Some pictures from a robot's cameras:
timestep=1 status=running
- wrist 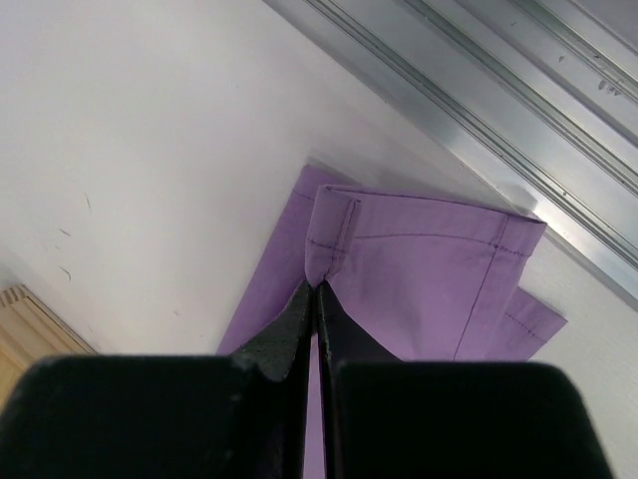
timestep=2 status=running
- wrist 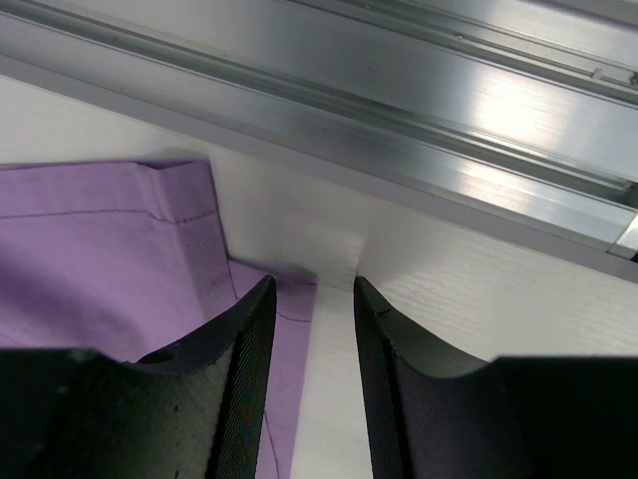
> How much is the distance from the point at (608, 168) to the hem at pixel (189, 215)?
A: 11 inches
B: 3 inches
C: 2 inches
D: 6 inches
D
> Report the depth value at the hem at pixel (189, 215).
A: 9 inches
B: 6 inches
B
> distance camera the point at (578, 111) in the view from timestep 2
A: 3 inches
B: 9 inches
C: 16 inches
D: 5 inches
D
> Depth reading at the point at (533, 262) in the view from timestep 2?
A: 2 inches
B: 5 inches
B
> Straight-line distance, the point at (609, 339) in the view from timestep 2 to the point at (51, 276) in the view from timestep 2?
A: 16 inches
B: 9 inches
B
